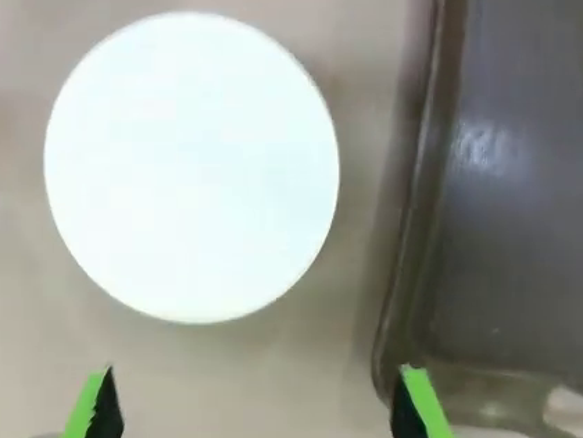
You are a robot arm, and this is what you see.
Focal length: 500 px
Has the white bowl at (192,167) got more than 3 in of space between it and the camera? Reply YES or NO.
YES
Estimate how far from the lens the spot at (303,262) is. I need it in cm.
17.9 cm
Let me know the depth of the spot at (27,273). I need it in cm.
24.6 cm
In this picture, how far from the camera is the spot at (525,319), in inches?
8.9 in
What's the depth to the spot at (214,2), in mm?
210 mm
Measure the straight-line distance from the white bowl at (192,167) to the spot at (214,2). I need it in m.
0.086 m
